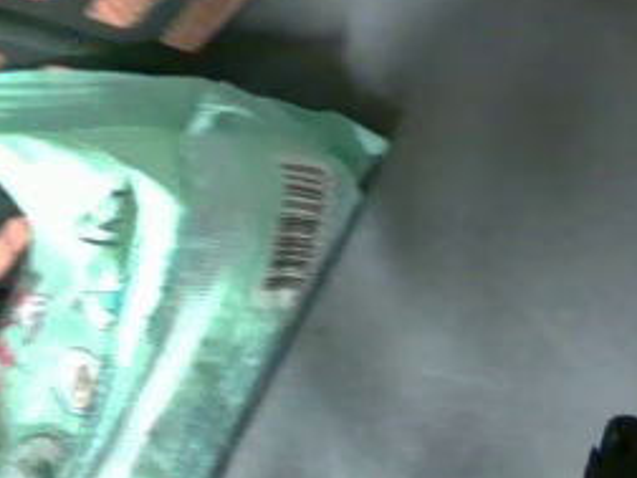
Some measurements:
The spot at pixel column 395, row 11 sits 16.0 cm from the camera.
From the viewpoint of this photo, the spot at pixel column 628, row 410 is 16.5 cm away.
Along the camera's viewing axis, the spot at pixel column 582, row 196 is 16.1 cm out.
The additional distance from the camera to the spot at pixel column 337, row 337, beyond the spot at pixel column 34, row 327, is 2.8 cm.
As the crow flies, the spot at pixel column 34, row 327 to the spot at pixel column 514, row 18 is 10.8 cm.
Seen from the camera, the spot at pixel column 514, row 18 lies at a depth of 15.8 cm.
